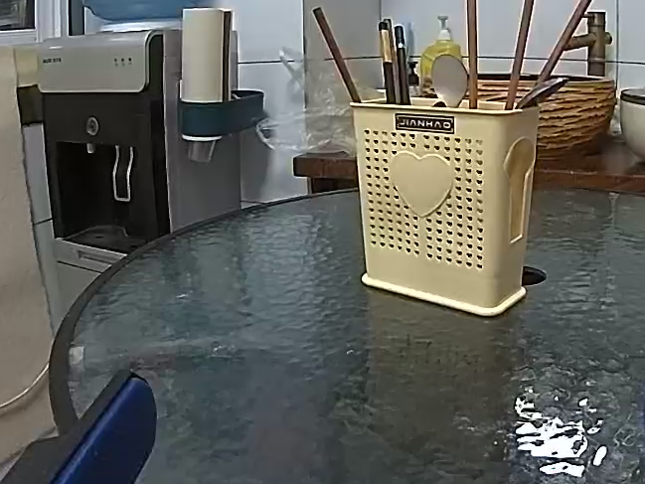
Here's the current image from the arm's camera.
Is the beige holder seen at (445, 179) too big across to fit between gripper fingers set to 3 inches?
Yes
In terms of the image's left and right, which way does the woven basket seen at (577, 111) go to reach the beige holder seen at (445, 179)?
Left
Imagine the robot picked up the woven basket seen at (577, 111) and placed it at the beige holder seen at (445, 179). Would it have moved the object closer to the camera or farther from the camera?
Closer
